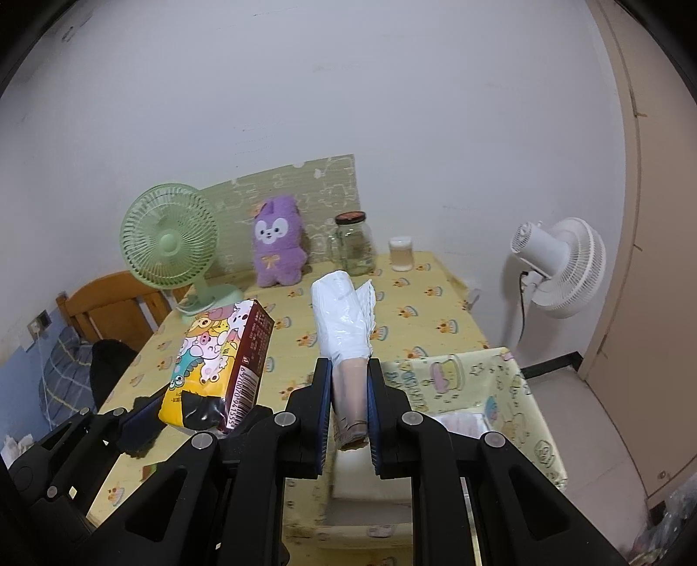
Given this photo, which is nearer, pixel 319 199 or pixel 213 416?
pixel 213 416

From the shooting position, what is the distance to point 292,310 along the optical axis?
21.83 inches

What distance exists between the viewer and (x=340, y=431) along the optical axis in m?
0.101

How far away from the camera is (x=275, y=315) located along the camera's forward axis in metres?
0.545

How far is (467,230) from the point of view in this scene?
70.3 centimetres

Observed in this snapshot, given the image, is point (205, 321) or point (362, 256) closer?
point (205, 321)

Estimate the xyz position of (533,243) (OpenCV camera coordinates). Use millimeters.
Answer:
(458, -140, 532)

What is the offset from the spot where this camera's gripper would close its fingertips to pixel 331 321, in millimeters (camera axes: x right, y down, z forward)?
(-9, -26, 4)

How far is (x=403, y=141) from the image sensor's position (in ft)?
1.925

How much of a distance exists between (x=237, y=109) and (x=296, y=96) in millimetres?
159

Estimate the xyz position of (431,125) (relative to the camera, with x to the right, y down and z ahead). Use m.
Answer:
(0.219, -0.449, 0.560)

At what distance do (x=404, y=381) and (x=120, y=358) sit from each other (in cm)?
99.7

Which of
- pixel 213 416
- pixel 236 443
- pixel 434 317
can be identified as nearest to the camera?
pixel 236 443

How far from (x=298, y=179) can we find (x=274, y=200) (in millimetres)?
81

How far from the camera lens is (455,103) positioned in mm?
522

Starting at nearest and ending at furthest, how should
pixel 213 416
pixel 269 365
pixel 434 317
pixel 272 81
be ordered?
1. pixel 213 416
2. pixel 269 365
3. pixel 434 317
4. pixel 272 81

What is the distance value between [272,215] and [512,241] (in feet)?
2.094

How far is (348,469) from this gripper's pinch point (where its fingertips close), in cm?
16.0

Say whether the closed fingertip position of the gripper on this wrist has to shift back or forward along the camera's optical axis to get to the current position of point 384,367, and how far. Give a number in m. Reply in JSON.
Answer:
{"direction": "forward", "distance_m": 0.112}

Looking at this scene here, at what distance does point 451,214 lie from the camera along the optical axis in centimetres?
68.3

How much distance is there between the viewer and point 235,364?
0.377ft

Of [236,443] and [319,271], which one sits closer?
[236,443]

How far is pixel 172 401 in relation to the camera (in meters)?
0.104

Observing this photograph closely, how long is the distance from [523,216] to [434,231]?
0.310 meters

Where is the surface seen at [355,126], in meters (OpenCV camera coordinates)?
(0.023, -0.431, 0.569)

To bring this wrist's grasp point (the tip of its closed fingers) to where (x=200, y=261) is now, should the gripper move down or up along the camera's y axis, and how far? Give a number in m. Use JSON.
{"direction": "up", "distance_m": 0.117}

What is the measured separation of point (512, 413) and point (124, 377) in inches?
26.51
